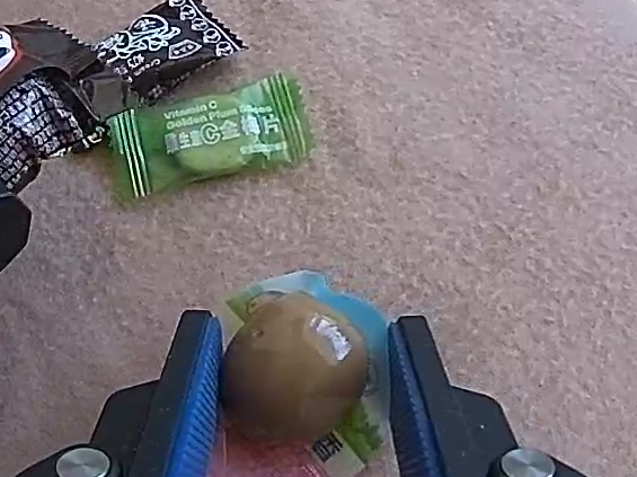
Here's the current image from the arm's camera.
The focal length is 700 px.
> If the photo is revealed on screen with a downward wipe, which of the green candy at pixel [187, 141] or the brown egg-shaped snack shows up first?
the green candy
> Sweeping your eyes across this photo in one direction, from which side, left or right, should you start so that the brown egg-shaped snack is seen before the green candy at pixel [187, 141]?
right
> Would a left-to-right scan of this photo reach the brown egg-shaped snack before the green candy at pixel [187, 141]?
no
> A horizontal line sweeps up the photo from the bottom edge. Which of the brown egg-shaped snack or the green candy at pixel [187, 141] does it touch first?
the brown egg-shaped snack
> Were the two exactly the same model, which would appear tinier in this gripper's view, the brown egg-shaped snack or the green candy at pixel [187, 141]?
the green candy
